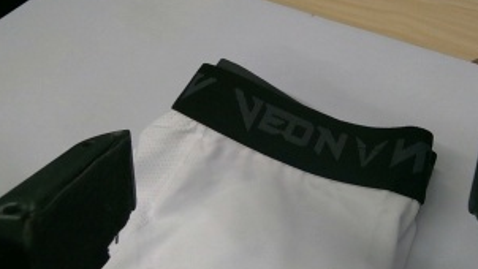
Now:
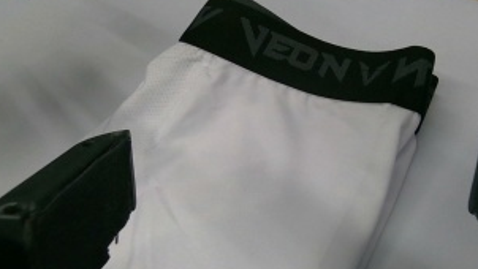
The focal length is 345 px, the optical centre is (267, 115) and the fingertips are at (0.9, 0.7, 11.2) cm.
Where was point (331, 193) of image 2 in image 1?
out of view
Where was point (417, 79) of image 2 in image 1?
[415, 165]
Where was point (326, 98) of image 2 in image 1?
[323, 178]
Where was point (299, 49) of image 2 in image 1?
[295, 123]
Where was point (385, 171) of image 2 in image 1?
[385, 265]
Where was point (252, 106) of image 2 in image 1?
[247, 183]
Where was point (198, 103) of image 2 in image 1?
[192, 178]
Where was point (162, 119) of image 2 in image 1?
[154, 192]
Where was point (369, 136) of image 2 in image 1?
[368, 225]
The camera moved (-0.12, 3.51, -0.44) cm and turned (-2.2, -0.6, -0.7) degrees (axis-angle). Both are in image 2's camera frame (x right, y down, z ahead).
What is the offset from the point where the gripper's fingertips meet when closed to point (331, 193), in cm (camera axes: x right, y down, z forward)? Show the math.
Match in image 1: out of view, so can't triangulate
Depth by eye ≈ 17.2 cm
Right of the camera = (x - centre x) × depth / focal length = (331 - 267) × 17.2 / 345 = 3.2 cm
Down from the camera = (y - centre y) × depth / focal length = (193 - 115) × 17.2 / 345 = 3.9 cm
From the fingertips = (right, down, depth) - fingertips = (3.2, 3.9, 17.2) - (0.9, 0.7, 11.2) = (2.3, 3.2, 6.0) cm
Between the fingers? no
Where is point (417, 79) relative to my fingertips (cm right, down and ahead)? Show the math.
Match in image 1: (415, 165)
Lens distortion: small
Without the rotation = (415, 165) rotated by (2.2, 0.6, 0.7) degrees = (418, 154)
Parallax in y = 154 - 79 = 75 px
Pixels from centre = 154 - 115 = 39 px
Depth = (focal length × move down - pixels from centre × move ahead) / parallax = (345 × 3.51 - 39 × (-0.44)) / 75 = (1210.95 - (-17.16)) / 75 = 1228.11 / 75 = 16.4 cm
Right of the camera = (x - centre x) × depth / focal length = (417 - 267) × 16.4 / 345 = 7.1 cm
Down from the camera = (y - centre y) × depth / focal length = (79 - 115) × 16.4 / 345 = -1.7 cm
From the fingertips = (right, down, depth) - fingertips = (7.1, -1.7, 16.4) - (0.9, 0.7, 11.2) = (6.2, -2.4, 5.2) cm
Between the fingers? no
